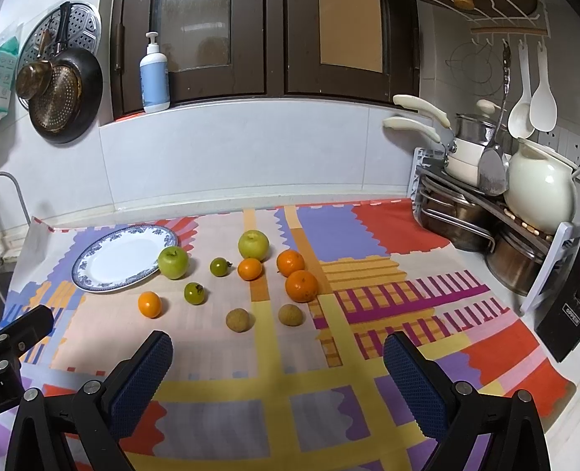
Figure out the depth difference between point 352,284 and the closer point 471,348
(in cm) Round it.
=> 12
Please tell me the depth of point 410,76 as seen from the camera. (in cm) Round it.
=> 52
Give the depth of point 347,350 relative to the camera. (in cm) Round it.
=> 26
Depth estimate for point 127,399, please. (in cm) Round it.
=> 6
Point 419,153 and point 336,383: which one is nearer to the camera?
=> point 336,383
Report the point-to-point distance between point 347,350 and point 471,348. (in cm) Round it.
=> 17
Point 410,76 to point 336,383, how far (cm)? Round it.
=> 70
